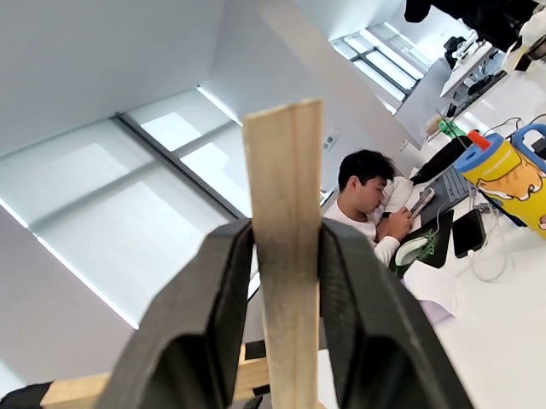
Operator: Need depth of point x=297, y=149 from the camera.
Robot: Around 7.8 cm.
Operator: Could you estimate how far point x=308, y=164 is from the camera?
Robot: It's about 7.9 cm away.
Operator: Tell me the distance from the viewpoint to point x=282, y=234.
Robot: It's roughly 8.8 cm from the lens.
